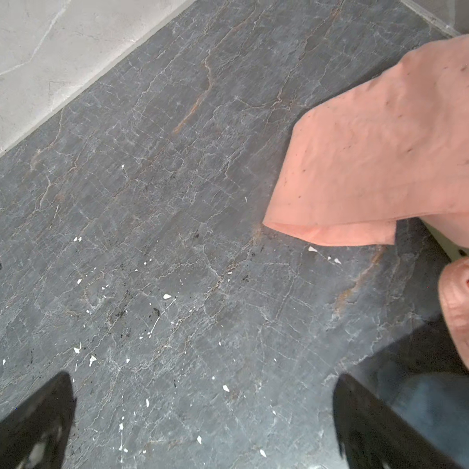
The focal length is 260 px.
would 2 in of forward travel leave the gripper short of the light peach t-shirt at pixel column 454, row 142
(yes/no)
yes
How far forward along the gripper's axis does the slate blue-grey t-shirt at pixel column 446, row 414 sit relative to the gripper's fingertips?
It's 1.5 in.
How much do the fingers need to go left or right to get in line with the slate blue-grey t-shirt at pixel column 446, row 414?
Looks like 6.1 in right.
Operator question: is the light peach t-shirt at pixel column 454, row 142 on the right of the gripper? (yes/no)
yes
Please report the up or down distance, in the wrist camera image, between the gripper's pointing line and the slate blue-grey t-shirt at pixel column 446, row 414.
Just 3.2 in down.
